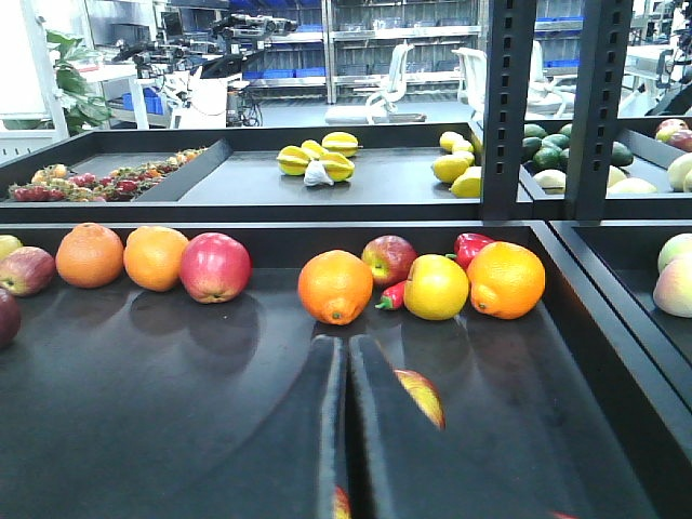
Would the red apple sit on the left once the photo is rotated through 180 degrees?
no
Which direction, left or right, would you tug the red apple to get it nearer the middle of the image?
right
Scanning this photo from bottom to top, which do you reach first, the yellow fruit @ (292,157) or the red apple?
the red apple
